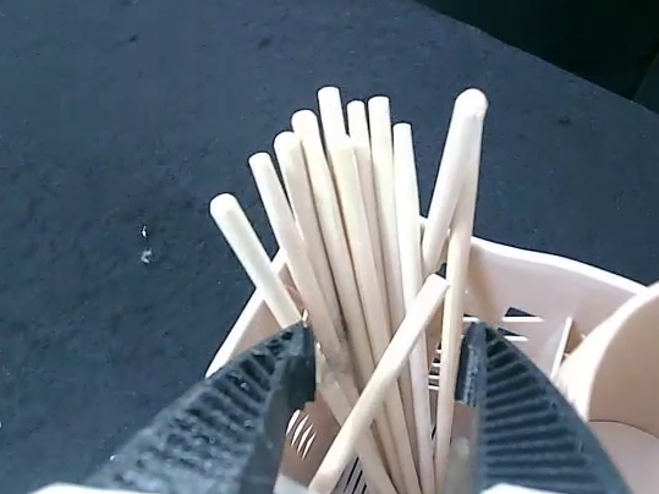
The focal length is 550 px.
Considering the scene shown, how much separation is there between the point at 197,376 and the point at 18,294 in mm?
116

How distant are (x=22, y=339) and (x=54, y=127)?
0.139 m

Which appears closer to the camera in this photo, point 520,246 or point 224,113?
point 520,246

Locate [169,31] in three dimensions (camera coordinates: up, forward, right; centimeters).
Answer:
(14.8, 38.6, -11.0)

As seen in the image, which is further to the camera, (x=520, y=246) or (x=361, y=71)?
(x=361, y=71)

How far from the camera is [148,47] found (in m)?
0.382

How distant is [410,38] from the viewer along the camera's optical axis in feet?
1.182

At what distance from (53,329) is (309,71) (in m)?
0.215

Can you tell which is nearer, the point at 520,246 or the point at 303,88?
the point at 520,246

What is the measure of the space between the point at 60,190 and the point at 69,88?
0.078m

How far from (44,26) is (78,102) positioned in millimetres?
80

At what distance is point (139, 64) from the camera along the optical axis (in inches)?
14.81

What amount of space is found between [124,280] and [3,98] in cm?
17.0

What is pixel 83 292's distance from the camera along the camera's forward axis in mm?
312

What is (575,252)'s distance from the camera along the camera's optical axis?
0.290 metres

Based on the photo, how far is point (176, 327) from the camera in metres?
0.298

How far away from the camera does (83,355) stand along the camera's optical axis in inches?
11.70

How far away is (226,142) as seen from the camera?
1.124 ft

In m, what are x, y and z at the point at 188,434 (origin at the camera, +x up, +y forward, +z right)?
(-0.031, 0.093, -0.023)

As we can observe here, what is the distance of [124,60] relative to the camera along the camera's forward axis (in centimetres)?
37.9

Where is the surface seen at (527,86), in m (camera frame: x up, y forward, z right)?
(0.098, 0.335, 0.121)
